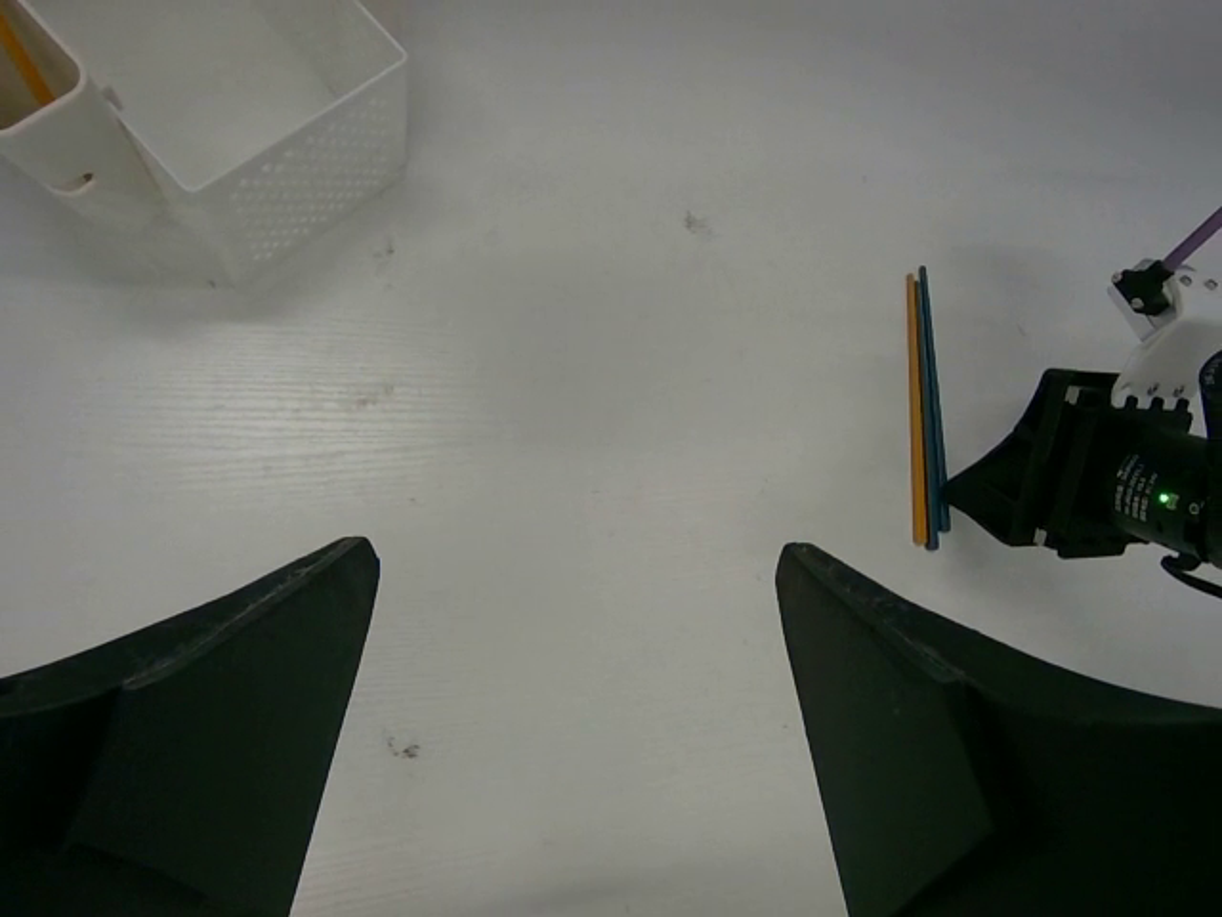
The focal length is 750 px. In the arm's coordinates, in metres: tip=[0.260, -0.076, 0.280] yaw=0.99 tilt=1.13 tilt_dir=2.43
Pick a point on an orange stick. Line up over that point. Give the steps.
Orange stick: at (913, 323)
Where the gripper would land: (455, 609)
Offset right in the image: about 0.297 m
Offset up in the image: about 0.197 m
Image right, in the arm's axes = (cos(yaw), sin(yaw)) = (cos(0.99), sin(0.99)) = (0.549, 0.836)
Image up, in the arm's axes = (-sin(yaw), cos(yaw)) = (-0.836, 0.549)
Move = offset right * image right + offset up * image up = 0.297 * (0.549, 0.836) + 0.197 * (-0.836, 0.549) = (-0.002, 0.356) m
Goal = tip + move = (0.260, -0.076) + (-0.002, 0.356) = (0.258, 0.280) m
Length of the move = sqrt((-0.002)^2 + 0.356^2) = 0.356 m
Already lined up (within 0.02 m)? 0.356 >= 0.02, so no
